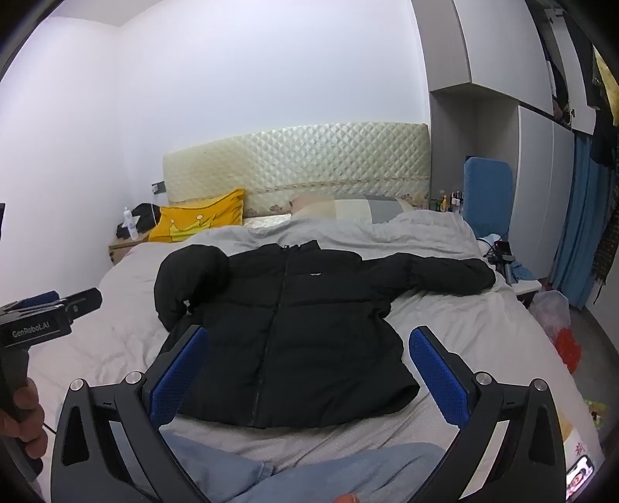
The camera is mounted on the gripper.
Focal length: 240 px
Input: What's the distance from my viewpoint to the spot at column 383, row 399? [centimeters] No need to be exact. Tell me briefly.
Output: The z-distance from the camera to the spot at column 383, row 399 is 31 centimeters.
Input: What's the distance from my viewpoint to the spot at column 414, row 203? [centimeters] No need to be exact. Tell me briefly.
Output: The z-distance from the camera to the spot at column 414, row 203 is 134 centimeters.
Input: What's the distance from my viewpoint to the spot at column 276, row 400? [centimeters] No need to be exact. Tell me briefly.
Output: The z-distance from the camera to the spot at column 276, row 400 is 32 centimeters.
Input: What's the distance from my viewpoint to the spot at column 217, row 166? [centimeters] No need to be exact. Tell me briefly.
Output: The z-distance from the camera to the spot at column 217, row 166 is 130 centimeters.
